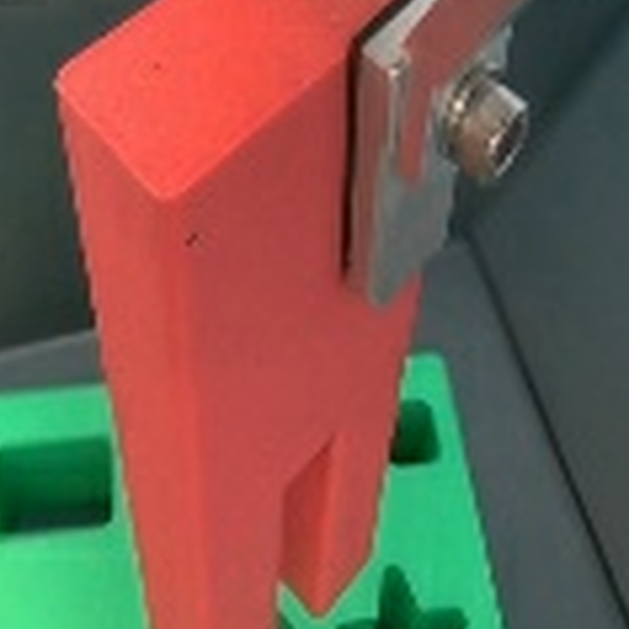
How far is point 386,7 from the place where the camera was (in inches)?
4.83

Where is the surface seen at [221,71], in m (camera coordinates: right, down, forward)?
(-0.013, -0.025, 0.116)

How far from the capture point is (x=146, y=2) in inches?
15.35

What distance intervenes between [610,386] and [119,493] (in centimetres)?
25.4

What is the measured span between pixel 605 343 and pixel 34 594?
30.0 cm

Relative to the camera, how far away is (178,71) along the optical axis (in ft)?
0.38

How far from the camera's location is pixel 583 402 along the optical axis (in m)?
0.45

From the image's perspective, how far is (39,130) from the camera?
39.9 centimetres

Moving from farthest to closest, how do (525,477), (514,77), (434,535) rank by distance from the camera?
1. (514,77)
2. (525,477)
3. (434,535)

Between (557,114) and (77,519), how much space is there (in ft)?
1.04

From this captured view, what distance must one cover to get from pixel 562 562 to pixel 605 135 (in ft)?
0.58

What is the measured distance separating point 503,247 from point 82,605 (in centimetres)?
29.0

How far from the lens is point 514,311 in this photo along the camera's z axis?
0.48 metres

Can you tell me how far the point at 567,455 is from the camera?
1.464 ft

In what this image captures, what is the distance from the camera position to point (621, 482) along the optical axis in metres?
0.42

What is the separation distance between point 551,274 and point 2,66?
30.0 centimetres

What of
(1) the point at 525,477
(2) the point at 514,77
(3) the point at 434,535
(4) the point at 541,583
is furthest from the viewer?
(2) the point at 514,77

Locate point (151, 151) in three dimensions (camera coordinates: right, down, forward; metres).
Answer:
(-0.022, -0.016, 0.110)

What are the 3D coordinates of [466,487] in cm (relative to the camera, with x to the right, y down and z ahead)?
(6.9, 6.0, 38.1)

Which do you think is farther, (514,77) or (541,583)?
(514,77)

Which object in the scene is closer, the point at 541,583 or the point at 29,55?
the point at 29,55

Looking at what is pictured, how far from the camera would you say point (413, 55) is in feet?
0.39

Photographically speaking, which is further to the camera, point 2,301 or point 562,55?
point 562,55
